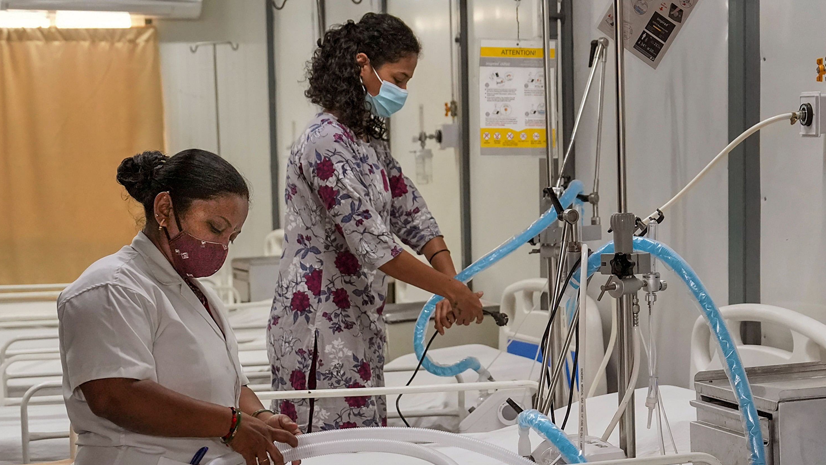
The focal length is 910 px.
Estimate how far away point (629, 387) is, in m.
1.886
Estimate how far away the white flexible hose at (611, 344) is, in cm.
201.8
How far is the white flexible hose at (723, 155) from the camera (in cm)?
233.0
